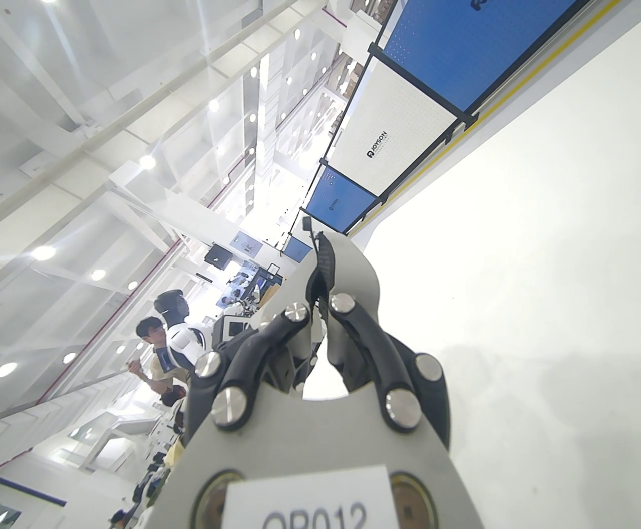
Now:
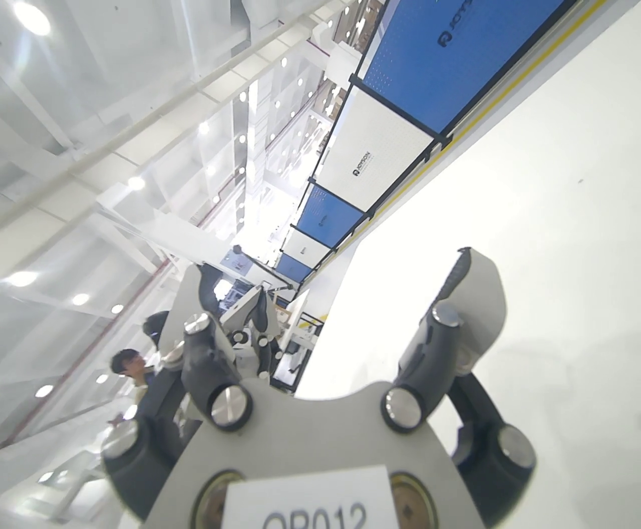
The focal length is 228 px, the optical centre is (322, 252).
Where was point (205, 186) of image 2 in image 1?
[215, 167]
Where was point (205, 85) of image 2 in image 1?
[215, 59]
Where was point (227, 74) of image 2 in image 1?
[238, 47]
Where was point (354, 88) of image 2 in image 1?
[373, 60]
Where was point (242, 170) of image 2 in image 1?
[252, 151]
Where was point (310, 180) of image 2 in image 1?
[322, 162]
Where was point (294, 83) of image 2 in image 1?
[307, 57]
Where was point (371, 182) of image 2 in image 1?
[386, 164]
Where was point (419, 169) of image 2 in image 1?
[438, 151]
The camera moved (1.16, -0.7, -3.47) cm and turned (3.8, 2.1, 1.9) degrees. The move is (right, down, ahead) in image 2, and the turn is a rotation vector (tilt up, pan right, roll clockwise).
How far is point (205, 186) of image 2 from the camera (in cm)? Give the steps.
Same point in image 1: (215, 167)
Lens distortion: small
With the camera's turn undone = (215, 167) rotated by (-3.8, -2.1, -1.9) degrees = (205, 186)
Shift in x = 205 - 205 = 0 px, too small to triangulate
Estimated depth ≈ 685.5 cm
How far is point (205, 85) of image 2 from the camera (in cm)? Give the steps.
Same point in image 1: (215, 59)
Lens distortion: small
With the camera's turn undone = (215, 59) rotated by (-3.8, -2.1, -1.9) degrees = (205, 84)
Shift in y = 84 - 85 = -1 px, too small to triangulate
Estimated depth ≈ 562.1 cm
